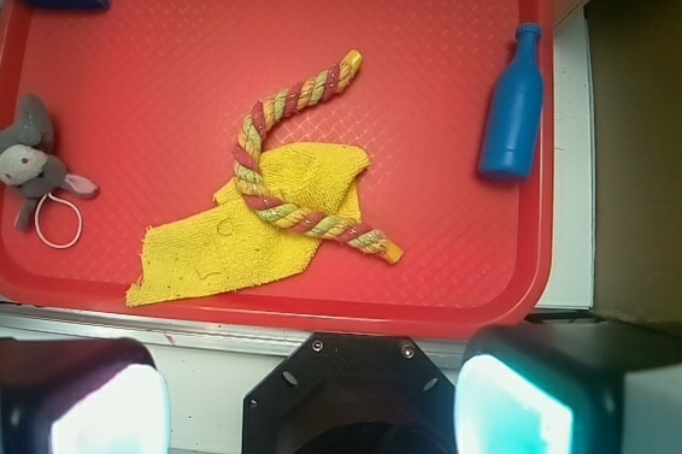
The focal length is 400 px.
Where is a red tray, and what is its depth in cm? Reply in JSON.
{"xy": [415, 142], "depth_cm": 28.0}
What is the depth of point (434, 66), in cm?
28.3
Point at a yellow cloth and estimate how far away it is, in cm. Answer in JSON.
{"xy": [234, 246], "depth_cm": 26.9}
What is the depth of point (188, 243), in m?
0.273
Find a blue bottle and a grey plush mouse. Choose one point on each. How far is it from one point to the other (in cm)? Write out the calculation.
Blue bottle: pixel (511, 107), depth ~ 25.4 cm
Grey plush mouse: pixel (29, 161), depth ~ 25.3 cm
Offset in the image plane ~ 31.8 cm
Depth offset = 25.4 - 25.3 = 0.1 cm
Straight-line distance = sqrt(offset in the image plane**2 + depth offset**2) = sqrt(31.8**2 + 0.1**2) = 31.8 cm
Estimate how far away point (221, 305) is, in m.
0.270
